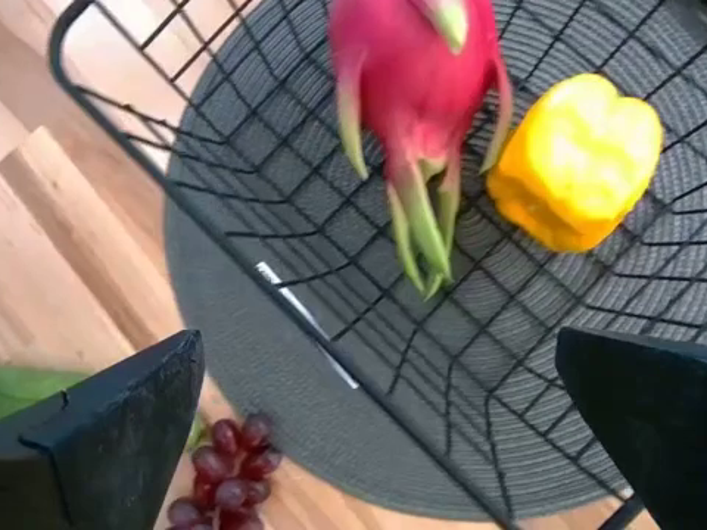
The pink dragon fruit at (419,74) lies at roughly 22.9 cm from the camera.
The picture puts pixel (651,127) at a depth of 23.5 cm.
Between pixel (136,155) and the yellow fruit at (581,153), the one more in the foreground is pixel (136,155).
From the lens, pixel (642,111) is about 23.8 cm away.
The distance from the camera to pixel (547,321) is 29.0 cm.
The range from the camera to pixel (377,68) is 23.1 cm.
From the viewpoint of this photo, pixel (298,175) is 30.9 cm away.
